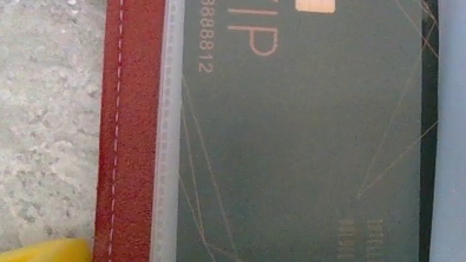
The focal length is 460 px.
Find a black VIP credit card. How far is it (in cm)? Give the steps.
Pixel: (309, 116)
Opposite edges: (180, 151), (434, 160)
Span in the image = √((434 - 180)² + (160 - 151)²) = 254 px
Real span ≈ 5.2 cm
Depth = focal length · real span / span in the image = 460 · 5.2 / 254 = 9.4 cm
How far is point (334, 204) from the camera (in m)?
0.094
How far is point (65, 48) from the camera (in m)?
0.099
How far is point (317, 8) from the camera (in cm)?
9.7
